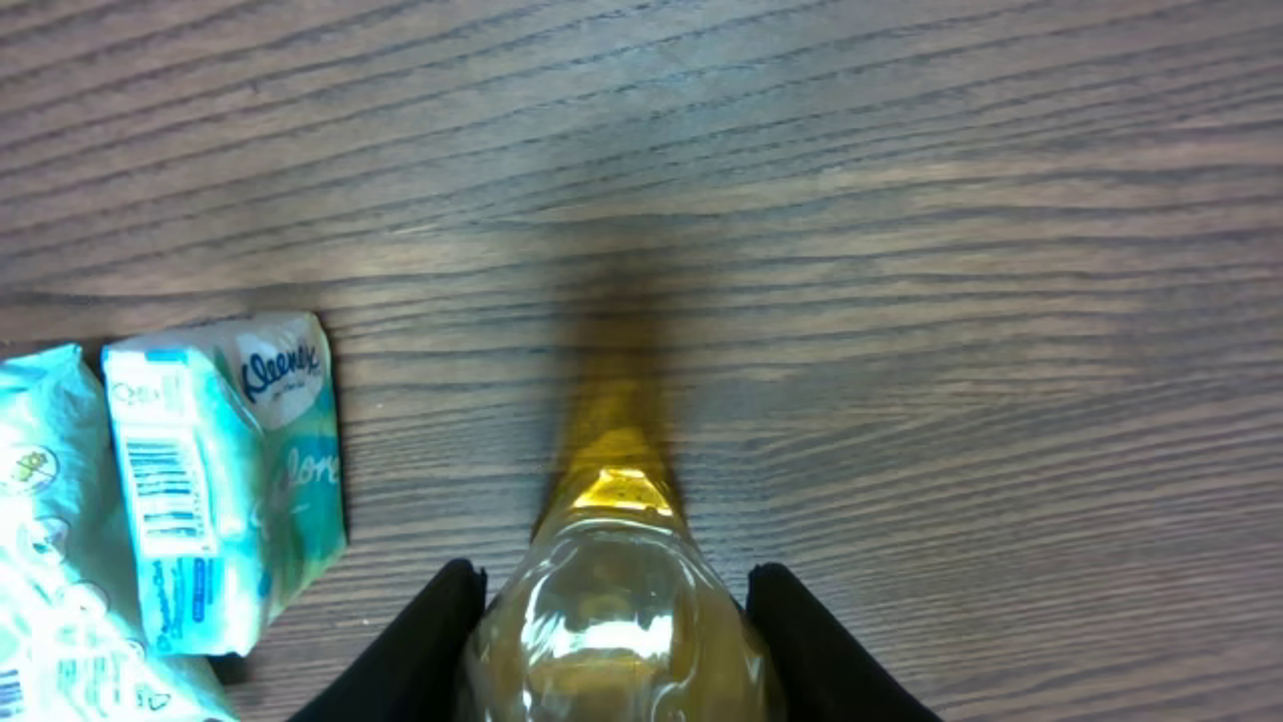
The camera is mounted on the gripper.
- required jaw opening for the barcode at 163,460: 0.016 m
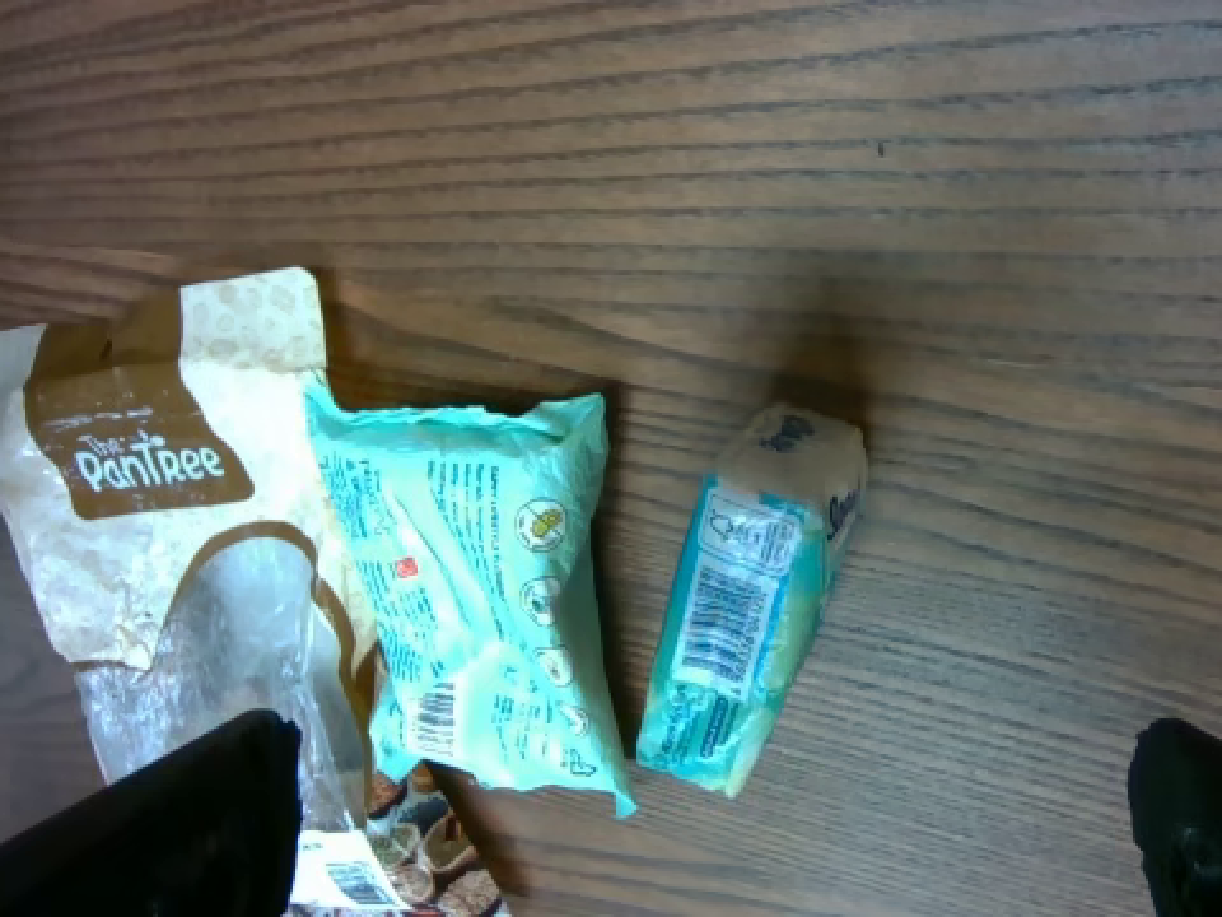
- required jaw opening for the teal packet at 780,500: 0.030 m
